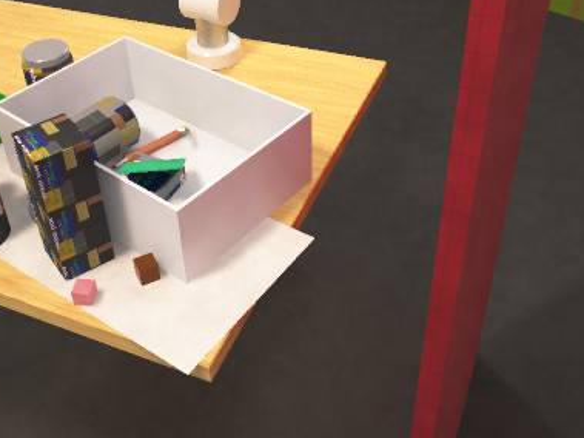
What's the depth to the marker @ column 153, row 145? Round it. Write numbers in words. one hundred twelve centimetres
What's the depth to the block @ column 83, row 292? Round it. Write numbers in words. eighty-nine centimetres
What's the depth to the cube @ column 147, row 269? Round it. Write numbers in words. ninety-one centimetres
